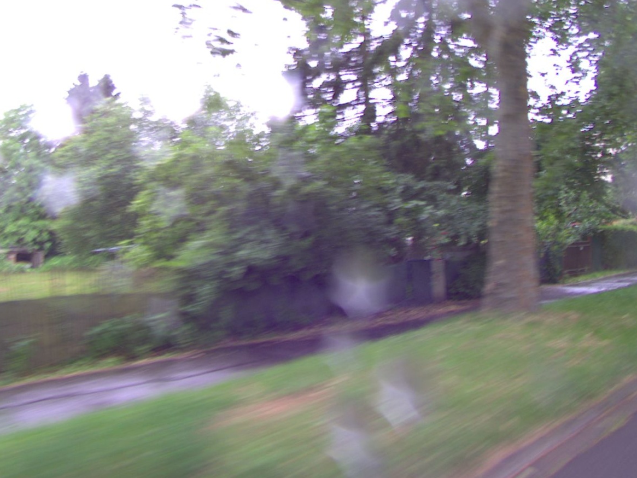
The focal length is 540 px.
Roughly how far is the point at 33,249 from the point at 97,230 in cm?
2987

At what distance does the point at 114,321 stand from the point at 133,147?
11.8 m

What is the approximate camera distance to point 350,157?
14.4 metres

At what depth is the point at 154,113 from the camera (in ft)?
76.9

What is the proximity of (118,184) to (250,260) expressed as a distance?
11.9m

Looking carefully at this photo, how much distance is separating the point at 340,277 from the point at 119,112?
11876mm

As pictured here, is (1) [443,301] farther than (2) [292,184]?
Yes

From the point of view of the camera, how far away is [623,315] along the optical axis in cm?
872

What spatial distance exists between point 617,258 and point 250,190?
88.9ft

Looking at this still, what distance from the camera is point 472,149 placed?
22629 mm

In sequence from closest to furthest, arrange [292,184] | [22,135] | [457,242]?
[292,184] < [457,242] < [22,135]

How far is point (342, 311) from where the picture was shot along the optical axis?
16.0 meters

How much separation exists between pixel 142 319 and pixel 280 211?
432 centimetres

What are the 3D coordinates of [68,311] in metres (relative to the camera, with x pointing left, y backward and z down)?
(4.87, -10.10, 1.37)

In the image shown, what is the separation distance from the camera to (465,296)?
20081 mm

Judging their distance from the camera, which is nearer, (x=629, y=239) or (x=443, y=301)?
(x=443, y=301)

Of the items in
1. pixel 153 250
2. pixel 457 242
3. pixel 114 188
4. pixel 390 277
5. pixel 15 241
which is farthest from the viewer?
pixel 15 241

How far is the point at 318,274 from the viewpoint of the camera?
15171 millimetres

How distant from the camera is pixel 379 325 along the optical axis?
1383cm

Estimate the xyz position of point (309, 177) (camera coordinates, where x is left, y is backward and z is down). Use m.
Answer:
(0.26, -13.89, -1.51)

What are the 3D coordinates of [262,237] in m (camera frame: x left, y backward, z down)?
(1.35, -12.99, -0.04)

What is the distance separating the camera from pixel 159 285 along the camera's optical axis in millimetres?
11775

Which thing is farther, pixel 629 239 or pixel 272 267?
pixel 629 239
